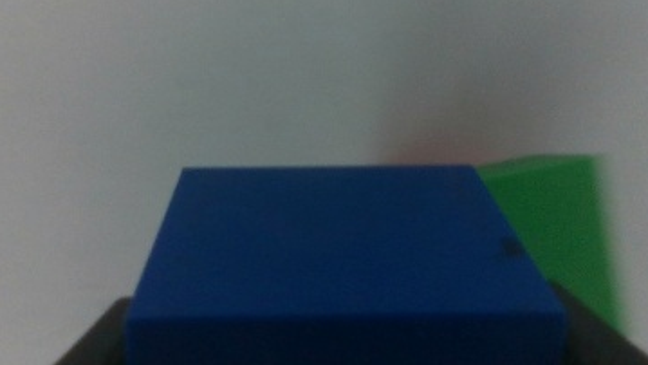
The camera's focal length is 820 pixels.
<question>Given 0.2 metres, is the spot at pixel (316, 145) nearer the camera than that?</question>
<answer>nope</answer>
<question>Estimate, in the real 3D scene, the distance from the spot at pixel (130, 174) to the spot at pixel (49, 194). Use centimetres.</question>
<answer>3.0 centimetres or so.</answer>
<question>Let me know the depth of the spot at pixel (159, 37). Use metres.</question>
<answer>0.304 metres.</answer>
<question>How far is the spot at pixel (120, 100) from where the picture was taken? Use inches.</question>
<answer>It's about 11.9 inches away.</answer>
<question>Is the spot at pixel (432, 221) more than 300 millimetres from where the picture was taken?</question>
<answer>nope</answer>
